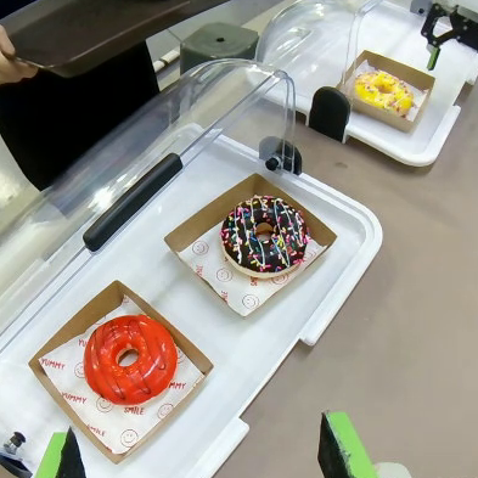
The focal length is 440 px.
The width of the red donut at (136, 382) is 90 millimetres.
A grasp on the chocolate donut at (266, 214) requires a jaw opening of about 93 millimetres.
Of the pair the red donut at (136, 382) and the yellow donut at (377, 89), the one farther out is the yellow donut.
Relative to the camera, the chocolate donut at (266, 214) sits at a depth of 462 millimetres.
